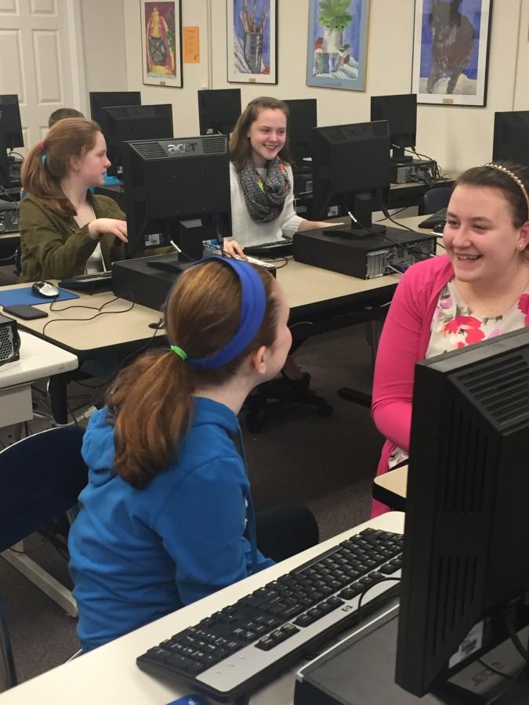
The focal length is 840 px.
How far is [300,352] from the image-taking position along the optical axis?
14.6 feet

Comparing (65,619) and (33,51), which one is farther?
(33,51)

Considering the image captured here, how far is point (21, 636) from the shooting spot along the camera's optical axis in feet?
7.32

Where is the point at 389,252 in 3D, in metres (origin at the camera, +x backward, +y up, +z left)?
(-3.06, 0.36, -0.45)

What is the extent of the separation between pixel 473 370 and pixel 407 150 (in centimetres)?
518

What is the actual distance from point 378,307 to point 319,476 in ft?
2.19

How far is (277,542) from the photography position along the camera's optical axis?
5.73 ft

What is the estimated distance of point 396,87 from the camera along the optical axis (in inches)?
219

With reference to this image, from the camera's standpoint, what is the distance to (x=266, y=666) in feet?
3.34

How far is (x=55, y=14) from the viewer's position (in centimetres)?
705

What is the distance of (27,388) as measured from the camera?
2.12 metres

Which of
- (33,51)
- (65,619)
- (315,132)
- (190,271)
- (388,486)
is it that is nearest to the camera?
(190,271)

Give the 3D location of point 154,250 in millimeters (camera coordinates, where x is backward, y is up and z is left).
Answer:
(-3072, 372, 399)

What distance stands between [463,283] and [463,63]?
3.60m

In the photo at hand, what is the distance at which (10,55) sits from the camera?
6.86 m

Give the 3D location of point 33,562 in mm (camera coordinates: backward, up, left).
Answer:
(-2498, -620, 684)

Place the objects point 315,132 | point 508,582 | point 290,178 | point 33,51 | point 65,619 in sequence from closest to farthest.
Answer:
point 508,582 → point 65,619 → point 315,132 → point 290,178 → point 33,51

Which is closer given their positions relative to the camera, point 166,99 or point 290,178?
point 290,178

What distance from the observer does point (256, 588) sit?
4.07 ft

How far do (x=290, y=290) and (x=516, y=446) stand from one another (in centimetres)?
214

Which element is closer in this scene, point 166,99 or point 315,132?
point 315,132

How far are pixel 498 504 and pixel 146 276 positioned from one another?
2039mm

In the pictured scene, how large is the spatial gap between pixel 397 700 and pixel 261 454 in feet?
8.09
